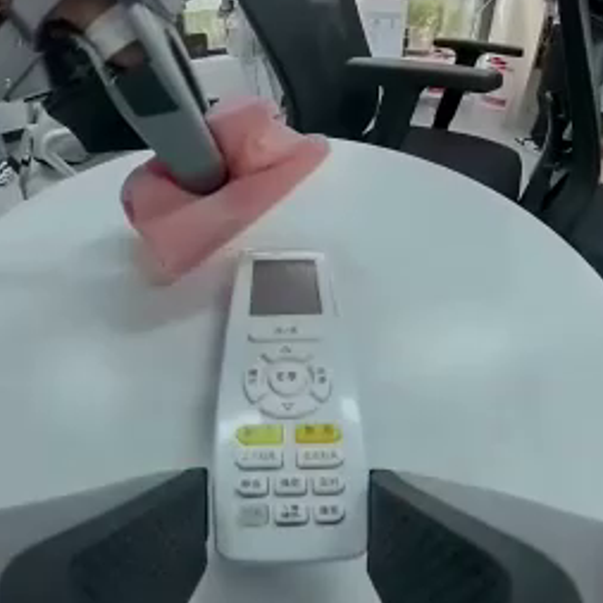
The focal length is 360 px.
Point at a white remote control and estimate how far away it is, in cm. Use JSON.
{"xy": [287, 468], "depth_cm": 11.2}
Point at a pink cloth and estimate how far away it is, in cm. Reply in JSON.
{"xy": [182, 227], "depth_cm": 18.0}
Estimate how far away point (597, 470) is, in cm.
12.5
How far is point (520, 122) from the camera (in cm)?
255.3
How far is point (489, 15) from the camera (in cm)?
244.1
